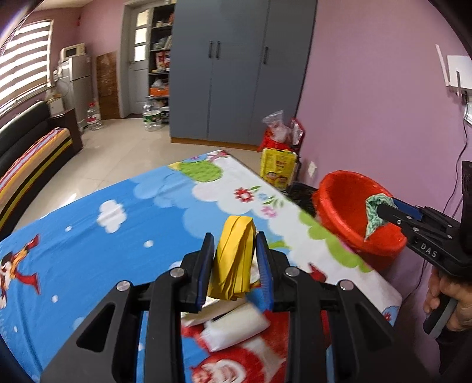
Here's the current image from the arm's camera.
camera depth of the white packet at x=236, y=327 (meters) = 0.161
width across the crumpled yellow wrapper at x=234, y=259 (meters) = 0.023
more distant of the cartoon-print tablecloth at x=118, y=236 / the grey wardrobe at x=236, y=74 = grey wardrobe
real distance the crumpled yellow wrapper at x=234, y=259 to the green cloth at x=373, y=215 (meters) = 0.192
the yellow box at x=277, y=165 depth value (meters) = 1.209
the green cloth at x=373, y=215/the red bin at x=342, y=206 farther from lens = red bin
